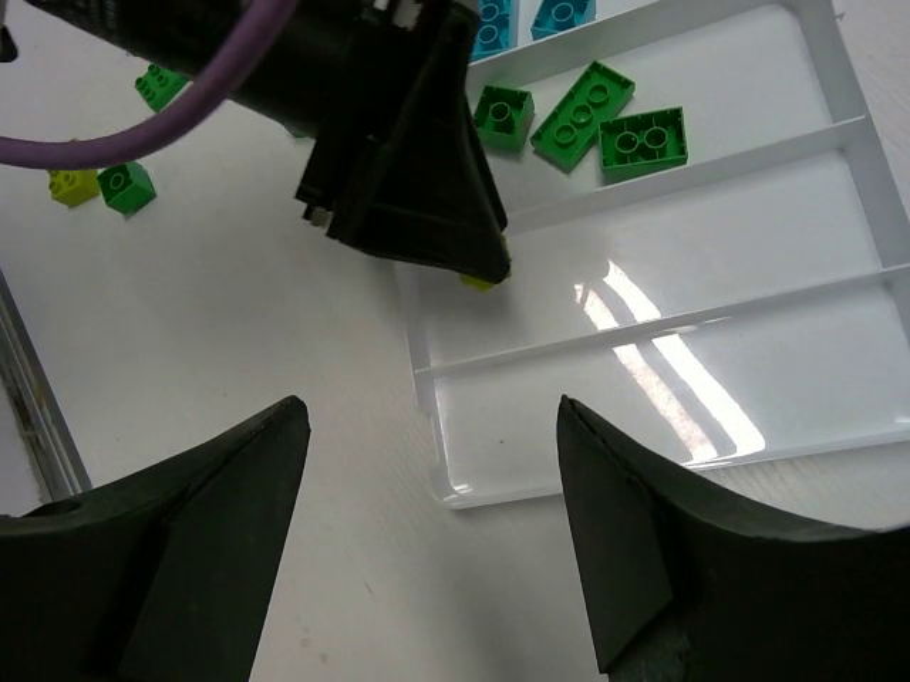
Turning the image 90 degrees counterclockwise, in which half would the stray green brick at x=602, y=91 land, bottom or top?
Top
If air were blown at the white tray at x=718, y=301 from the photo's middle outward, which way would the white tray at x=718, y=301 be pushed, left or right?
Right
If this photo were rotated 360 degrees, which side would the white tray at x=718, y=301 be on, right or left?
Right
